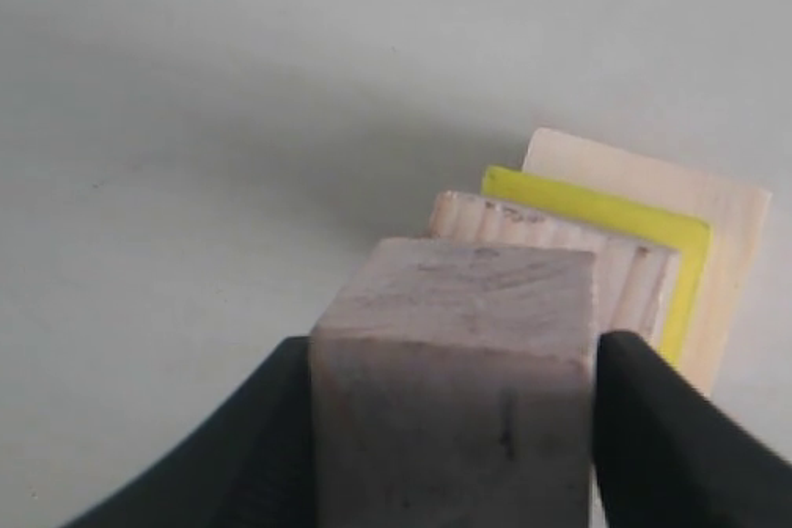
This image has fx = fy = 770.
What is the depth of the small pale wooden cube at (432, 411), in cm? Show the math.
Actual size ≈ 3.6 cm
Edge pixels: (315, 411), (590, 411)
Size in pixels = 590 - 315 = 275 px
Depth = focal length · actual size / size in pixels = 770 · 3.6 / 275 = 10.1 cm
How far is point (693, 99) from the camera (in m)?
0.328
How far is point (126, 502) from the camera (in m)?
0.075
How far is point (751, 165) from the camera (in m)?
0.319
